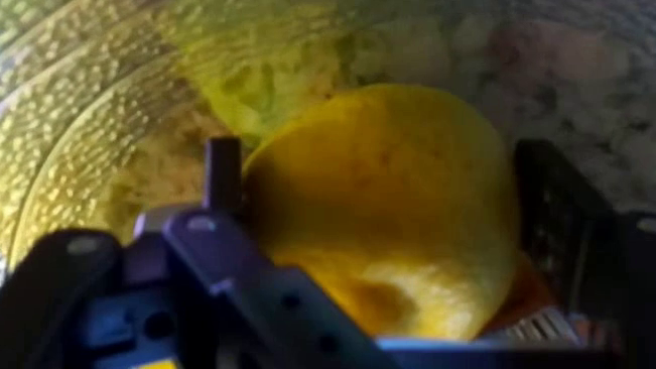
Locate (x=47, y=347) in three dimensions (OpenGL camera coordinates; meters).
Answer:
(-0.035, -0.020, -0.091)

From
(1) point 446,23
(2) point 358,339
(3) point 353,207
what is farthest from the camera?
(1) point 446,23

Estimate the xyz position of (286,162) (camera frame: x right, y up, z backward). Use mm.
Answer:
(-9, 5, -153)

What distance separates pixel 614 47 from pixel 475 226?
8.2 cm

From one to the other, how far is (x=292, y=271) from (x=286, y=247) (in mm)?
46

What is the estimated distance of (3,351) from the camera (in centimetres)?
9.0

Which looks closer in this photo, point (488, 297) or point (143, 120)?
point (488, 297)

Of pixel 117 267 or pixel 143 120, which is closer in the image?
pixel 117 267

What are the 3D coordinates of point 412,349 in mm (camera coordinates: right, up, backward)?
(11, -22, -103)

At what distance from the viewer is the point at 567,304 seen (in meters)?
0.146

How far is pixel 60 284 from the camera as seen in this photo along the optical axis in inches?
4.06

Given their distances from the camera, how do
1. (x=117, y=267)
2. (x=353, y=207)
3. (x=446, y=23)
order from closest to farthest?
(x=117, y=267) < (x=353, y=207) < (x=446, y=23)

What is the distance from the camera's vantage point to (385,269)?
14.9 cm

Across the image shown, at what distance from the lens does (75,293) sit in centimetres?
10.2

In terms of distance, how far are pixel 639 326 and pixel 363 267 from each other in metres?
0.059

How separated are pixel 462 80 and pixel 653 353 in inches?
4.79

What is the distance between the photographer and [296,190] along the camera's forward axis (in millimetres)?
150

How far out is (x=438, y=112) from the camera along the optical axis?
15.8 cm

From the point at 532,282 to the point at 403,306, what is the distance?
0.035 meters

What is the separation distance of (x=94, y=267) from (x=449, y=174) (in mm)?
74

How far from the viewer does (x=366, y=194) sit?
148 millimetres

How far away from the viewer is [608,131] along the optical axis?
21.3 cm

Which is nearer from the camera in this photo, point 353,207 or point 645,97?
point 353,207
